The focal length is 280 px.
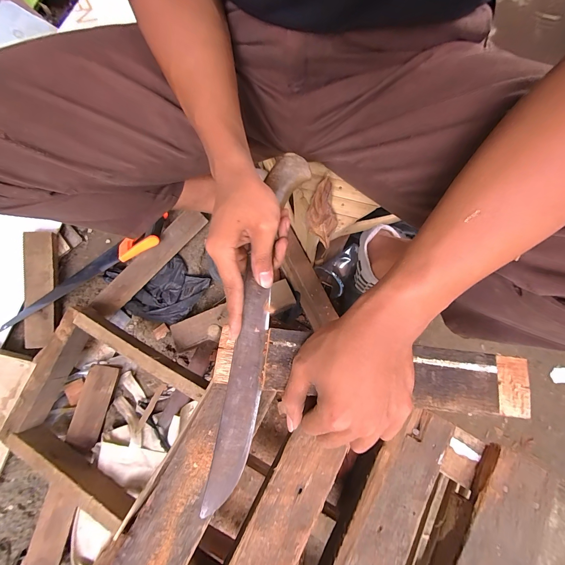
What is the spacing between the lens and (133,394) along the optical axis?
64.2 centimetres

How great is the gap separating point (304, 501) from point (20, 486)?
714 millimetres

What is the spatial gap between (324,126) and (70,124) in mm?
285

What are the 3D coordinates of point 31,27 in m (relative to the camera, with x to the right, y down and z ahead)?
(-0.727, -0.739, 0.824)

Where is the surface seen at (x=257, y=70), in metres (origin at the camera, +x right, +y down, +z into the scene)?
(-0.029, -0.248, 0.332)

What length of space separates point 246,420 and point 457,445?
0.231 meters

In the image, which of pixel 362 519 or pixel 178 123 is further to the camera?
pixel 178 123

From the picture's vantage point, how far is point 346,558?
0.264m

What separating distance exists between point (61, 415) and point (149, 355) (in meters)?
0.300

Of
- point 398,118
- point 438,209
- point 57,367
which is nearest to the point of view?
point 438,209

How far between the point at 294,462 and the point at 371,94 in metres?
0.401

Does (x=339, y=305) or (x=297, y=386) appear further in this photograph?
(x=339, y=305)

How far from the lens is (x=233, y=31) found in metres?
0.320

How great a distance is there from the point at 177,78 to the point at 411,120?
0.808 ft

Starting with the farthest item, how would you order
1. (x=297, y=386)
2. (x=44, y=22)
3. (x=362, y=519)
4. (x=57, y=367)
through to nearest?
(x=44, y=22) → (x=57, y=367) → (x=362, y=519) → (x=297, y=386)

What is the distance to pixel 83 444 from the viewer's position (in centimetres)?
62.1

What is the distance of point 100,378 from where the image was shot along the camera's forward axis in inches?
25.69

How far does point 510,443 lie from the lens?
25.37 inches

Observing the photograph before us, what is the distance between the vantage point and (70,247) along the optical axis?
0.725 metres

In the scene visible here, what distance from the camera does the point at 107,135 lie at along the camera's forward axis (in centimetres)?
32.0

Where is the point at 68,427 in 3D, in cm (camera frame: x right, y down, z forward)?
(-47.2, 32.0, 62.7)

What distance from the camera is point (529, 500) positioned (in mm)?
272

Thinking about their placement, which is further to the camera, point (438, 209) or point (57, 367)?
point (57, 367)
